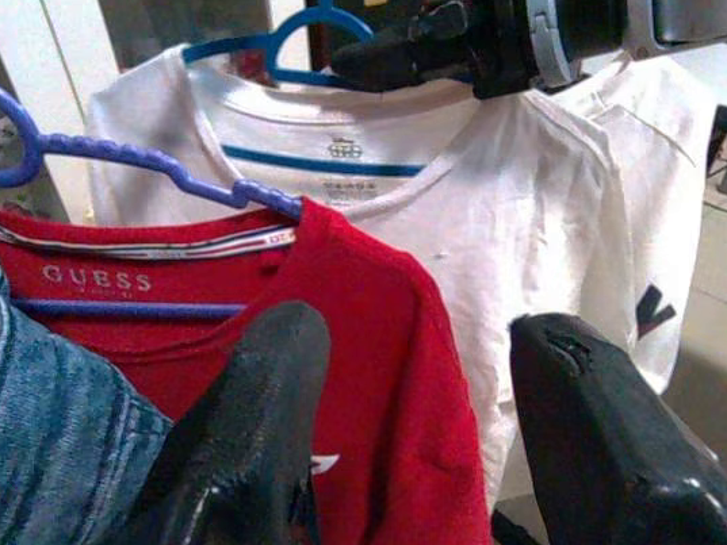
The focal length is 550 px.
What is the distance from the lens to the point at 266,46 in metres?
0.32

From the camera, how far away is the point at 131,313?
255 mm

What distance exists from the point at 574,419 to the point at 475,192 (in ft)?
0.85

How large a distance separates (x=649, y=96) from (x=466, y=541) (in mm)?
341

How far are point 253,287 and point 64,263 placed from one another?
0.279ft

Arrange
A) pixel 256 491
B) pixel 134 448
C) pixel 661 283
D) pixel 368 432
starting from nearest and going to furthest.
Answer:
pixel 256 491, pixel 134 448, pixel 368 432, pixel 661 283

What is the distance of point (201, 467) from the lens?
0.06 m

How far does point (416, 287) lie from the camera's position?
23.7 centimetres

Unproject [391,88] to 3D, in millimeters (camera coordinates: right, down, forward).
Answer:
(15, -96, 290)

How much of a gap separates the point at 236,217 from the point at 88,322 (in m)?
0.09

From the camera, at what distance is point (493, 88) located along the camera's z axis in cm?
25.6

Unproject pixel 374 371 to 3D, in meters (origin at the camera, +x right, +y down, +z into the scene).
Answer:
(0.005, 0.047, 0.263)

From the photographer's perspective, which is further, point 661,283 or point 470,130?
point 661,283

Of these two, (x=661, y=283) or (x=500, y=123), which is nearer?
(x=500, y=123)

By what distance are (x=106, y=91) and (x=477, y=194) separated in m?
0.24

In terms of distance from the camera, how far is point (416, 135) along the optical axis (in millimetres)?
323

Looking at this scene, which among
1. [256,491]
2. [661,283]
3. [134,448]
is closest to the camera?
[256,491]

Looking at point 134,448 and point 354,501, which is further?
point 354,501

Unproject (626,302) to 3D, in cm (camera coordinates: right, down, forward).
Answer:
(17.7, 2.0, 36.8)

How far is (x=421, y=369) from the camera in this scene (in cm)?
25.5

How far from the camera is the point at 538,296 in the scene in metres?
0.34

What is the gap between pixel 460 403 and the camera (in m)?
0.27

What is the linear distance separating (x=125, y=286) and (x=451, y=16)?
7.29 inches
